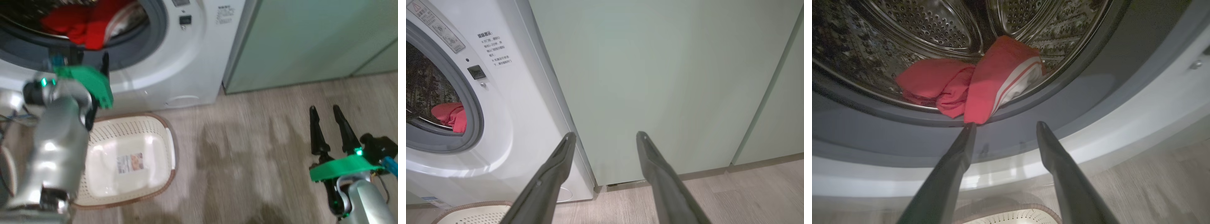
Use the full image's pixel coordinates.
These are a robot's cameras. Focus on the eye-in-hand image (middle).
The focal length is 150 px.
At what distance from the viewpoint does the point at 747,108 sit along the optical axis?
342 millimetres

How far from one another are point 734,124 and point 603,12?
0.392 meters

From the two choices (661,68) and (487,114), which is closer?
(661,68)

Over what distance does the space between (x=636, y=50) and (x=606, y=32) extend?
58 millimetres

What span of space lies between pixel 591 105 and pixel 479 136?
287mm

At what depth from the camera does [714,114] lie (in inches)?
13.69

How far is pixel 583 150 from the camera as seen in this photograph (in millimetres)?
415

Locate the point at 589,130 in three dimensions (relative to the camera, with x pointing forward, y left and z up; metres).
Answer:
(0.352, 0.038, -0.011)

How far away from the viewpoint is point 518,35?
0.222 meters

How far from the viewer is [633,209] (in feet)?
1.690

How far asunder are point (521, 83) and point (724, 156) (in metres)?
0.556

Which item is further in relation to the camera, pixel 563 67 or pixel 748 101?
pixel 748 101

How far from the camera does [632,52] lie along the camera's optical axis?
253 millimetres

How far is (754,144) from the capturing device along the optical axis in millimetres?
420

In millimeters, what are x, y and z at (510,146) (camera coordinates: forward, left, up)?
(355, 223, -50)

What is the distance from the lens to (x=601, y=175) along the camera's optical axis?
0.469 meters

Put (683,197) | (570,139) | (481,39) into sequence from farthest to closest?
1. (481,39)
2. (570,139)
3. (683,197)

